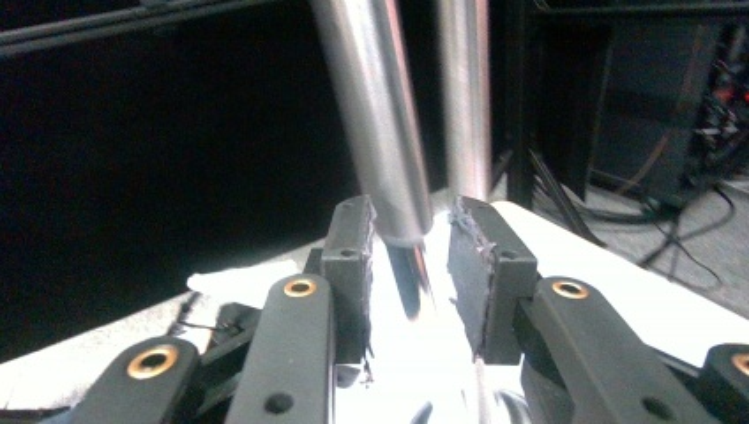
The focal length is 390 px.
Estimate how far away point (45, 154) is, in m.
0.91
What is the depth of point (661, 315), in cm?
38.6
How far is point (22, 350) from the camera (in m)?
1.10
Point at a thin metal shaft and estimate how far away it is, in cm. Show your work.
Location: (474, 140)
Endpoints: (443, 100), (487, 99)
Apparent size = √((487 − 443)² + (100 − 99)²) = 44 px
Actual size ≈ 1.7 cm
Depth = focal length × actual size / apparent size = 390 × 1.7 / 44 = 15.1 cm
